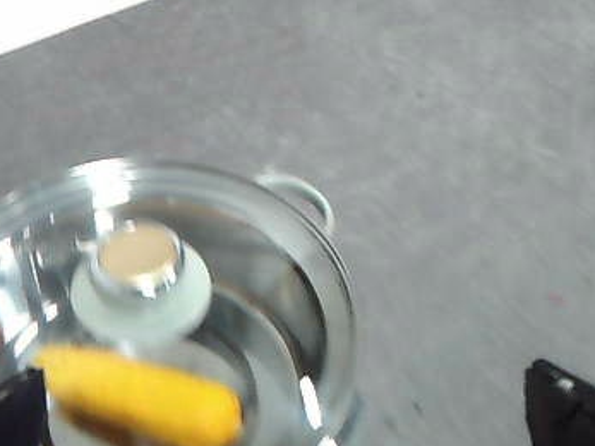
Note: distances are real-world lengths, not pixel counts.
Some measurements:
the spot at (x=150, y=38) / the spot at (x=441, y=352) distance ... 44.7 cm
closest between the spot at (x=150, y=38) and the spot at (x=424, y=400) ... The spot at (x=424, y=400)
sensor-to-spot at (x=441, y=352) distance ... 58.6 cm
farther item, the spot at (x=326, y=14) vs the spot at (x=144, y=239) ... The spot at (x=326, y=14)
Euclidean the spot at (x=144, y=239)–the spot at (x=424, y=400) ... 26.8 cm
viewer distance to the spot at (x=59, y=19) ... 80.4 cm
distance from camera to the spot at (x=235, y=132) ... 72.4 cm
